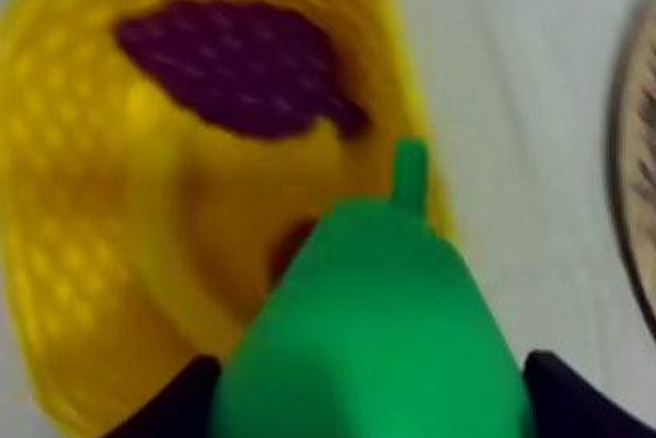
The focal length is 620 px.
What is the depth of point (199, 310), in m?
0.320
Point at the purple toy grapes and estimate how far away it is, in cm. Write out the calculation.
Position in the image: (241, 68)
Endpoints: (241, 2), (241, 135)
Apparent size = 135 - 2 = 133 px
Actual size ≈ 7.0 cm
Distance = focal length × actual size / apparent size = 620 × 7.0 / 133 = 32.6 cm
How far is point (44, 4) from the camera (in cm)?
25.9
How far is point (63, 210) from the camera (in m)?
0.280
